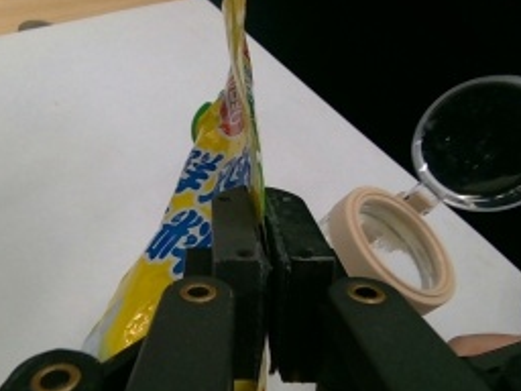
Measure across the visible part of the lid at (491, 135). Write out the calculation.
Real size ≈ 7.8 cm
Edges: (480, 77), (506, 207)
Apparent size = √((506 - 480)² + (207 - 77)²) = 133 px
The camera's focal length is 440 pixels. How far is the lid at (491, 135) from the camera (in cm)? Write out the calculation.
Distance = focal length · real size / apparent size = 440 · 7.8 / 133 = 25.8 cm
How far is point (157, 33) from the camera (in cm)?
44.5
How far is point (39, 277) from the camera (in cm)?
24.2
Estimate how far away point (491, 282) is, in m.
0.455
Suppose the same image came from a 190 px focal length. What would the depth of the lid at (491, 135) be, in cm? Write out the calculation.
Distance = focal length · real size / apparent size = 190 · 7.8 / 133 = 11.1 cm
